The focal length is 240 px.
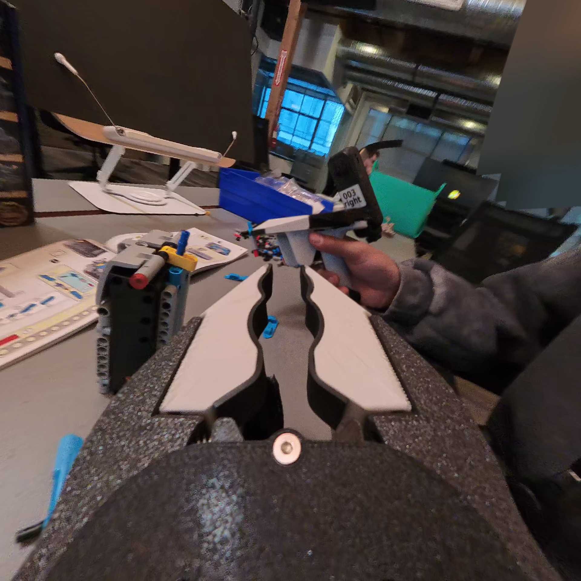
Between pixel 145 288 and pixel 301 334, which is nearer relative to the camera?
pixel 145 288

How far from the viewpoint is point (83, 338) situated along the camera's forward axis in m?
0.212

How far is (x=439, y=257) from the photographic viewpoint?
145.0cm

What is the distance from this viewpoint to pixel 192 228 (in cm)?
50.1

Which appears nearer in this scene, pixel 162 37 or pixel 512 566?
pixel 512 566

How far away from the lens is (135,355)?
162 millimetres

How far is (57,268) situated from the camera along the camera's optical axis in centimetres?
25.6

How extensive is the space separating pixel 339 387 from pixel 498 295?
1.259 feet

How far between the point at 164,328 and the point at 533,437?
34.3cm

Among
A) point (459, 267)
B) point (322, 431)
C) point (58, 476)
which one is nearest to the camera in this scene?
point (58, 476)

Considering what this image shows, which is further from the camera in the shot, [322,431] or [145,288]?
[322,431]

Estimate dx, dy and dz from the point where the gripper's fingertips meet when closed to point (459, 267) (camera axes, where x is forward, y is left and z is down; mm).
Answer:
(1187, -929, -110)

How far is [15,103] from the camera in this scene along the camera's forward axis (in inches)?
10.17

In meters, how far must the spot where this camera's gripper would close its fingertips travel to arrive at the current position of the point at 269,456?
0.113

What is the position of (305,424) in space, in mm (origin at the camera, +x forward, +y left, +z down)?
(209, -13, 115)

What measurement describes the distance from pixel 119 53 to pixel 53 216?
0.860ft

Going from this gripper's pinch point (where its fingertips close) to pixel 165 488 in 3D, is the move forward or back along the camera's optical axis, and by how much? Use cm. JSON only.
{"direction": "back", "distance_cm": 10.7}

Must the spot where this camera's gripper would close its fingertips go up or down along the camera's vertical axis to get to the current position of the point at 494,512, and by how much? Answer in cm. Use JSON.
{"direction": "down", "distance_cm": 5.6}

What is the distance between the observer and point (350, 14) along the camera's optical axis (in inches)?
166.13

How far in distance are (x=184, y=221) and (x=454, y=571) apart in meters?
0.574

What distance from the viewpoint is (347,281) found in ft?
1.122

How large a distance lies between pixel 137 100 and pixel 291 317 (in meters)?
0.426

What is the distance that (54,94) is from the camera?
1.044ft

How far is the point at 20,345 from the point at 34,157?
6.573ft

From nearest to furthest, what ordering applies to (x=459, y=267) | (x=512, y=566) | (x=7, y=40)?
(x=512, y=566) → (x=7, y=40) → (x=459, y=267)

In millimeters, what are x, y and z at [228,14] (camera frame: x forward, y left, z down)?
(503, 128, -568)

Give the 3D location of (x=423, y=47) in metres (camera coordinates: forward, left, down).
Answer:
(4.148, -2.268, -4.127)
